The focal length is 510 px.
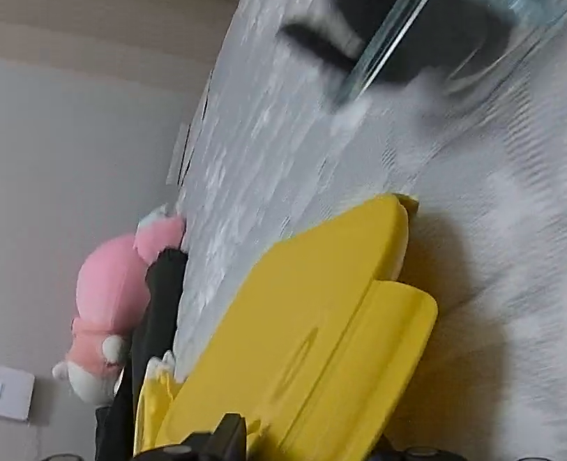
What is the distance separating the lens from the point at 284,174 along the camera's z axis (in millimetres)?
425

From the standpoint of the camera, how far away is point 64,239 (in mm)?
1433

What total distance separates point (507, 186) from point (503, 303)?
0.04m

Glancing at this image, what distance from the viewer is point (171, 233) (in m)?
1.11

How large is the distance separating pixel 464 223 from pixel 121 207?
148.1 cm

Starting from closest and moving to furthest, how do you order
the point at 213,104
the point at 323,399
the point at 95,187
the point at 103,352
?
the point at 323,399 < the point at 103,352 < the point at 213,104 < the point at 95,187

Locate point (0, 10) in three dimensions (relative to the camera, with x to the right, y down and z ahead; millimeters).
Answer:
(-1143, -940, 1767)

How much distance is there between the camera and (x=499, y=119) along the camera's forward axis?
6.52 inches

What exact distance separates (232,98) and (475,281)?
805 mm

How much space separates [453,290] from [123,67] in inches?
74.03

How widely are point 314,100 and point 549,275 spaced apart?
30.0cm

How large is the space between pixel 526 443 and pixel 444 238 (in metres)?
0.09

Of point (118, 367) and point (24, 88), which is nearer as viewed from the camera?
point (118, 367)

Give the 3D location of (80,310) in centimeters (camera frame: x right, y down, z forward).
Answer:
(-47.9, 17.6, 115.0)

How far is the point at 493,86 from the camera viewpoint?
0.569ft

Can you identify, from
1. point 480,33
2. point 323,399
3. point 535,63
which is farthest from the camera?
point 480,33

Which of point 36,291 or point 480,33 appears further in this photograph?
point 36,291

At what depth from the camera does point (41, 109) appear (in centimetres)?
161.7

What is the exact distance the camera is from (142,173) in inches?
63.88

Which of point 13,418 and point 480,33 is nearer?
point 480,33

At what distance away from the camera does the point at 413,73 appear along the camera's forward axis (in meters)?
0.19

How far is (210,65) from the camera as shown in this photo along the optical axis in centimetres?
194.6

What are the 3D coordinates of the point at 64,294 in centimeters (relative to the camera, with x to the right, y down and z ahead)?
(-61.2, 16.4, 135.6)
